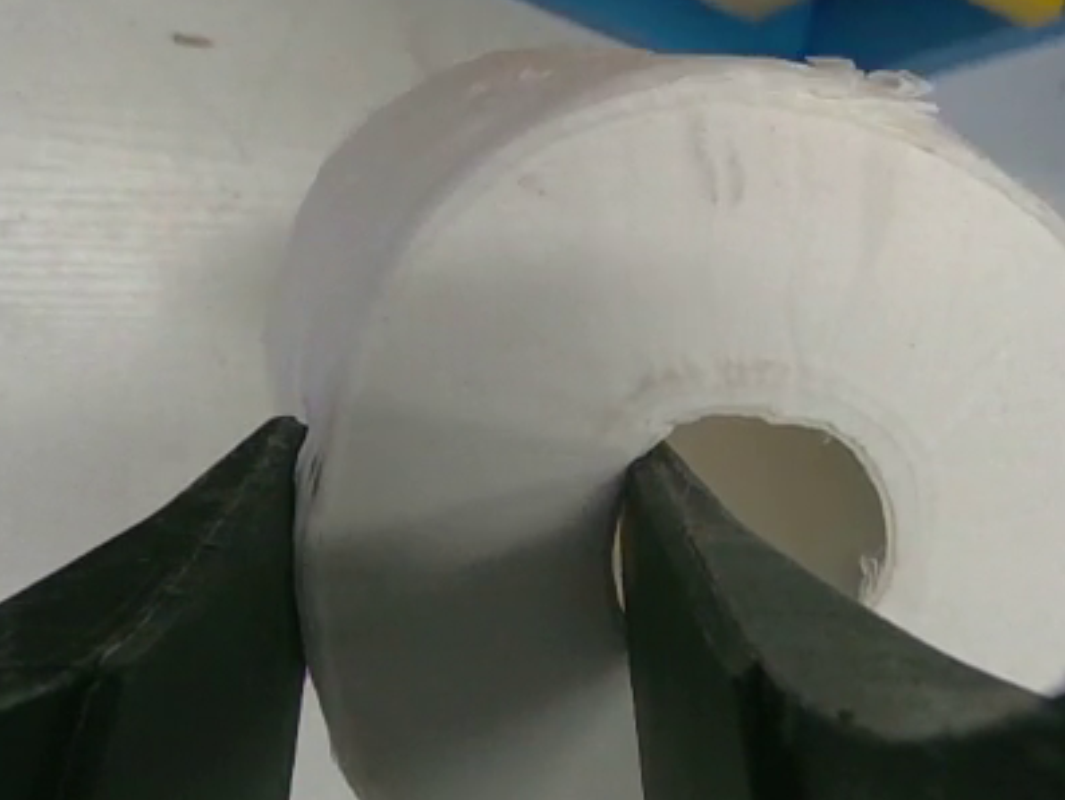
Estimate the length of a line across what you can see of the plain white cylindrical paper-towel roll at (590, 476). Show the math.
Real span ≈ 9.5 cm
Edge pixels: (306, 647), (1043, 205)
Span in the image = √((1043 − 306)² + (647 − 205)²) = 859 px
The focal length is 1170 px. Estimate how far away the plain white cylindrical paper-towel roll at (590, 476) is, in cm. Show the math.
Distance from the camera = focal length × real span ÷ span in the image = 1170 × 9.5 ÷ 859 = 12.9 cm
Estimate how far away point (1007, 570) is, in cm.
14.2
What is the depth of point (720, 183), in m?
0.121
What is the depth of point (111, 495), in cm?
36.2
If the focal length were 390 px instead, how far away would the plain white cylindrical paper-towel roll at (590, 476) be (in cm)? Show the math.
Distance from the camera = focal length × real span ÷ span in the image = 390 × 9.5 ÷ 859 = 4.3 cm
